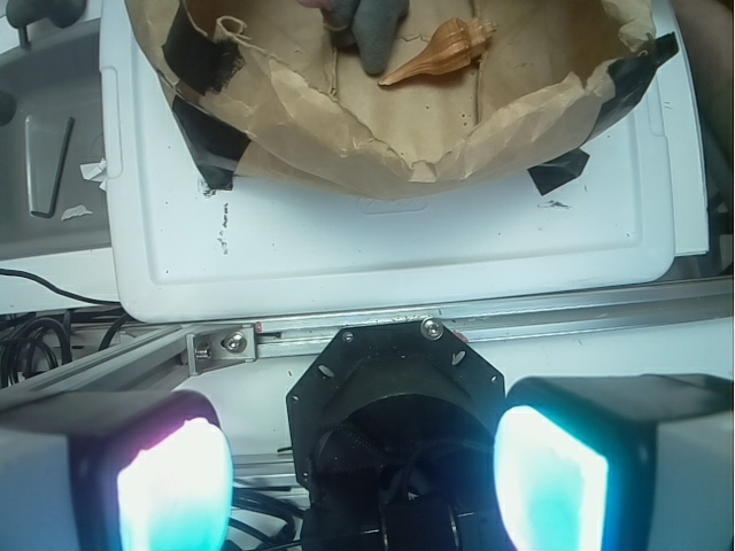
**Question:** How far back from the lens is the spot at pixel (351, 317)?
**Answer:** 0.316 metres.

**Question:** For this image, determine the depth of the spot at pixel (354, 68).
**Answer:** 0.298 metres.

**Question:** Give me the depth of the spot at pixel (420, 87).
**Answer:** 0.297 metres.

